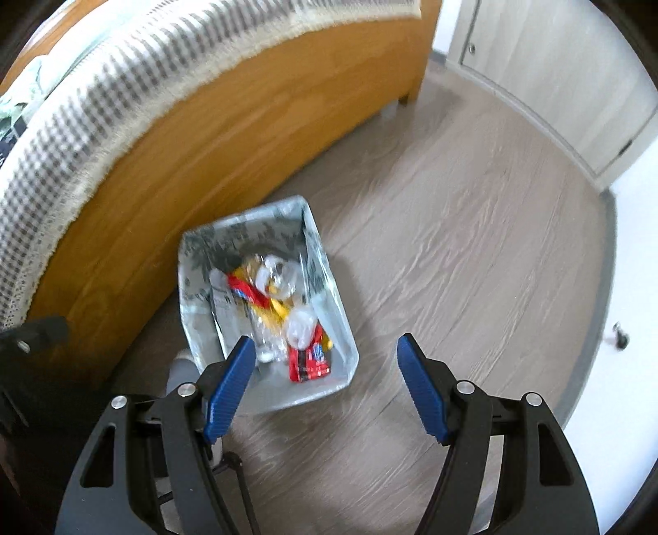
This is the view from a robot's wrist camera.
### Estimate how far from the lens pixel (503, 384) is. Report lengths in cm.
Looks like 41.1 cm.

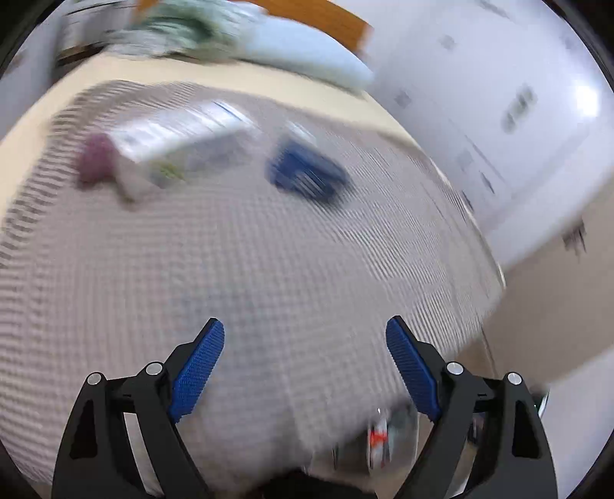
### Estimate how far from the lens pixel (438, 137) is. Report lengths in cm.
Looks like 138.5 cm.

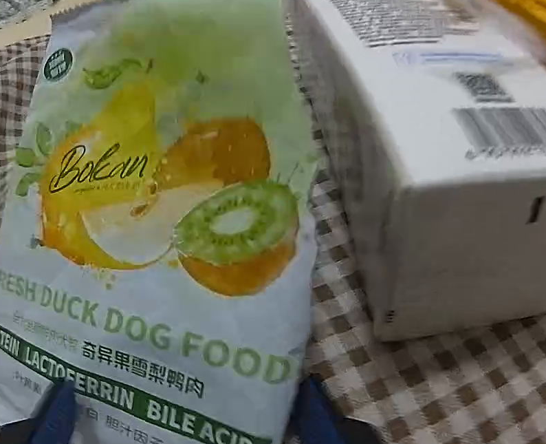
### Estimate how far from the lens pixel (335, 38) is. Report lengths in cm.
Looks like 12.7 cm.

